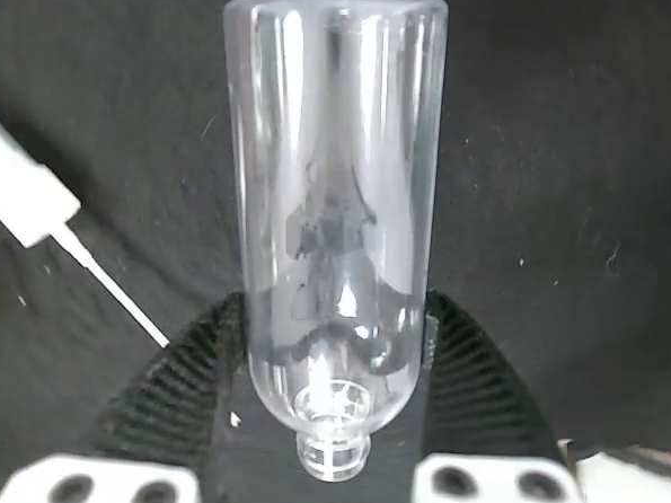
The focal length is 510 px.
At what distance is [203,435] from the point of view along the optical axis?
0.295ft

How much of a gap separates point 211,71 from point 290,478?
18.4 centimetres

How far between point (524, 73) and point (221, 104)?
0.10 metres

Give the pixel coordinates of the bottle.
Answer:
(334, 148)

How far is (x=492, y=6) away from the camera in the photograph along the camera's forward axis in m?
0.15

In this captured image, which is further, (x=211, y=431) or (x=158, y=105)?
(x=158, y=105)

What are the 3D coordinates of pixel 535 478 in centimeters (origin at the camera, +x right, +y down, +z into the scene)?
(2.9, 3.3, 7.6)

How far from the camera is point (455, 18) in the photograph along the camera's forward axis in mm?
151

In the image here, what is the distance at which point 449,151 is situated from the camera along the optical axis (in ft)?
0.55

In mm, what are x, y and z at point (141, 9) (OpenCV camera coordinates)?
(-60, -75, 157)

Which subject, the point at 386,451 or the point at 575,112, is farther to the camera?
the point at 386,451

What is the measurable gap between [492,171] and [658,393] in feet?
0.38

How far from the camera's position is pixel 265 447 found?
236mm

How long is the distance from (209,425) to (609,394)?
175 millimetres

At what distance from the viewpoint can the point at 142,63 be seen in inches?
6.46

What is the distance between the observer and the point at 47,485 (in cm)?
7.4

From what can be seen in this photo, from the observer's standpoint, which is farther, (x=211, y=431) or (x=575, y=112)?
(x=575, y=112)

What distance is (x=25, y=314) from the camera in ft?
0.70
